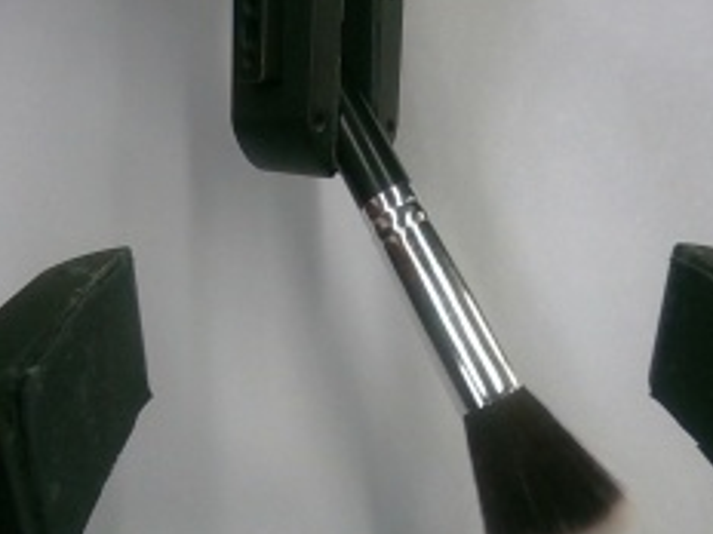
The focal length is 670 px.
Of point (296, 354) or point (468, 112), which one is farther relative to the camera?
point (468, 112)

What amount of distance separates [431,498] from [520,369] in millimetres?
44

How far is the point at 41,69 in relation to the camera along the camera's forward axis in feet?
0.728

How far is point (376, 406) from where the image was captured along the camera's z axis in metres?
0.182

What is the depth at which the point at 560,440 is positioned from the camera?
11.8 cm

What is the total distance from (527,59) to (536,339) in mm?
99

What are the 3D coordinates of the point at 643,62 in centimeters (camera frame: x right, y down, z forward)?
(9.8, -7.0, 23.2)

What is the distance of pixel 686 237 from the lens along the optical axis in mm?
206

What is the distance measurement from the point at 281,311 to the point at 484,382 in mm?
82

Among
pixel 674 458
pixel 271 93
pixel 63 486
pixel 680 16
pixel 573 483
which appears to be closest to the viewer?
pixel 63 486

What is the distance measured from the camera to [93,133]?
0.213 metres

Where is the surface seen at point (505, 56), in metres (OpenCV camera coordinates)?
(0.050, -0.071, 0.230)

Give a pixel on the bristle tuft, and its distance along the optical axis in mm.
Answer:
[539, 489], 115 mm

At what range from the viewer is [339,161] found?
0.141 metres

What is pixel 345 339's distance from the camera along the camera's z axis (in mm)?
189

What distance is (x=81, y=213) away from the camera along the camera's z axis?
0.202 metres

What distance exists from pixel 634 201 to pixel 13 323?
186 mm

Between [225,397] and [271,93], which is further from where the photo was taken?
[225,397]
